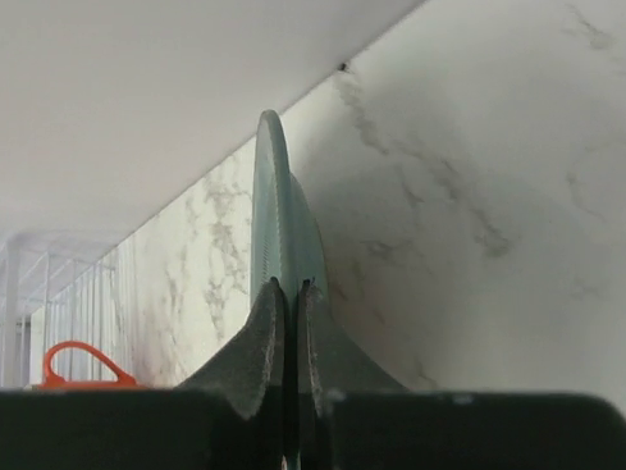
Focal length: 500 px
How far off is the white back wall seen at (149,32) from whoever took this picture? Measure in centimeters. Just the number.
24
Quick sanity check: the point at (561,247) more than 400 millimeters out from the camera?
No
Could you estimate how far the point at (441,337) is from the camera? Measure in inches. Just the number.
9
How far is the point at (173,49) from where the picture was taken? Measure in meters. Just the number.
0.26
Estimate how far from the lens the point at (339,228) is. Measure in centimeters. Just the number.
28
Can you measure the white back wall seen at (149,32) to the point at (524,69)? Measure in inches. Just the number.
7
